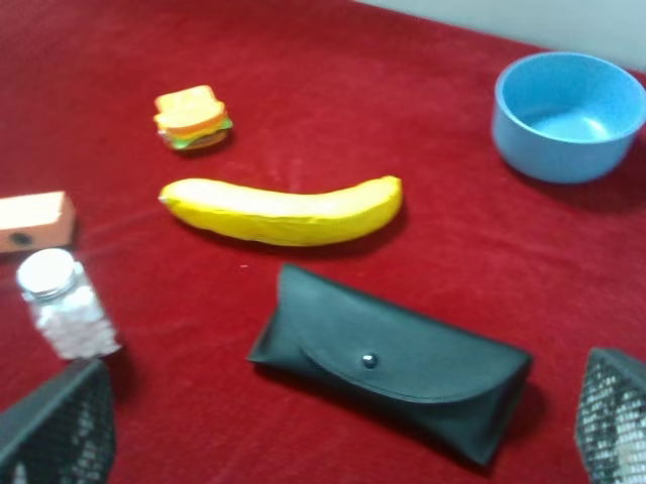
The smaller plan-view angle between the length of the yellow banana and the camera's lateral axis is 1 degree.
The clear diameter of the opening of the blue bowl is 107 mm.
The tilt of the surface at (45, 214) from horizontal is 5 degrees.
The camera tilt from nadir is 39 degrees.
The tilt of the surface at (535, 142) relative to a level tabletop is 81 degrees.
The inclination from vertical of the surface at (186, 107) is 89 degrees.
